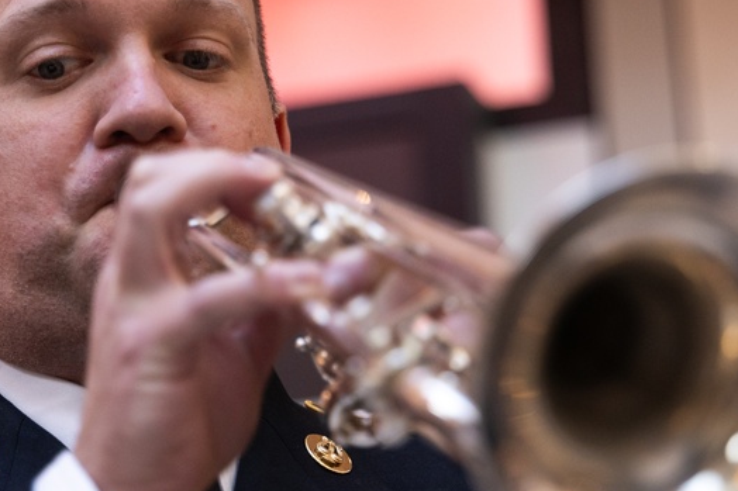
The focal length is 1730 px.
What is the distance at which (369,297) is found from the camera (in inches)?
62.9

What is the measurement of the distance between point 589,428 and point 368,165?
288 cm

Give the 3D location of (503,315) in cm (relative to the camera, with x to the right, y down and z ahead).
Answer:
(10, 6, 137)

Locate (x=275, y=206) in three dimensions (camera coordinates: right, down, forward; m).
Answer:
(-0.09, -0.04, 1.70)

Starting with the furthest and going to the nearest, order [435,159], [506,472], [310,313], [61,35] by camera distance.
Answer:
1. [435,159]
2. [61,35]
3. [310,313]
4. [506,472]

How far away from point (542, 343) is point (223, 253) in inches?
20.8

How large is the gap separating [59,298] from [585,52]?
304cm

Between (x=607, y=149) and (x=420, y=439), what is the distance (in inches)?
100

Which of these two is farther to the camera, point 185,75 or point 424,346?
point 185,75

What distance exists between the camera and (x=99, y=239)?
6.57 ft

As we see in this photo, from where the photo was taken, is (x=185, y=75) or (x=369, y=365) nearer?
(x=369, y=365)

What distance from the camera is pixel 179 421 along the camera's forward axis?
1.58 metres

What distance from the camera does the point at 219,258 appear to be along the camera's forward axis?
1866mm

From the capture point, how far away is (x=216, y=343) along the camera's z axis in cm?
171

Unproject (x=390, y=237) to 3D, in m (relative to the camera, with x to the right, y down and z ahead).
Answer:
(0.02, -0.01, 1.59)

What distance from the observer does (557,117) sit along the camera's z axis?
4780 mm

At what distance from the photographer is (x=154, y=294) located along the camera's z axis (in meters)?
1.59

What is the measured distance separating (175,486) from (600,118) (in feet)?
10.9

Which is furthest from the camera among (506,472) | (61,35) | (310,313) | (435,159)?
(435,159)

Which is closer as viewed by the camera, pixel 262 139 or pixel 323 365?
pixel 323 365

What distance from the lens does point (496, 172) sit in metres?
4.72

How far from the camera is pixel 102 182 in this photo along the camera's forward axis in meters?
2.00

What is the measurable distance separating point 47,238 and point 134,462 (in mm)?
533
